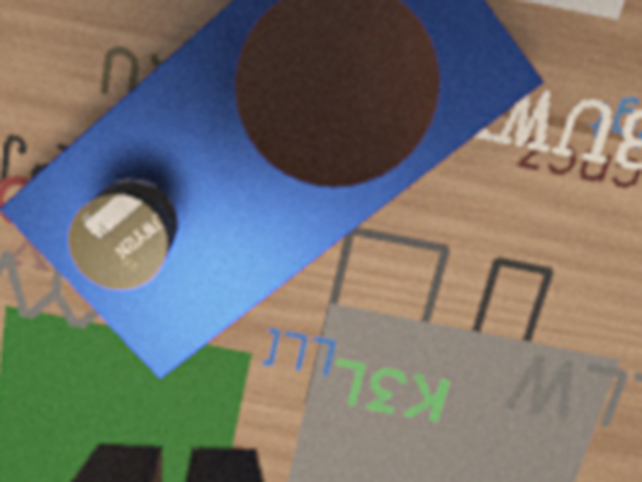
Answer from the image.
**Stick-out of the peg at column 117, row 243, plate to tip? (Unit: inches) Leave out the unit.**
0.6

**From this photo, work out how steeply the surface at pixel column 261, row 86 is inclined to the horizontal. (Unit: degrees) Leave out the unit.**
0

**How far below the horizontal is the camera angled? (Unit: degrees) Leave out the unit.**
72

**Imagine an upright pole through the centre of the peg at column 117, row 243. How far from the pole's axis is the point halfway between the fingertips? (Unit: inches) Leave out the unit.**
1.1

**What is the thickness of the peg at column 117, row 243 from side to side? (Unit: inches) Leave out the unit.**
0.9

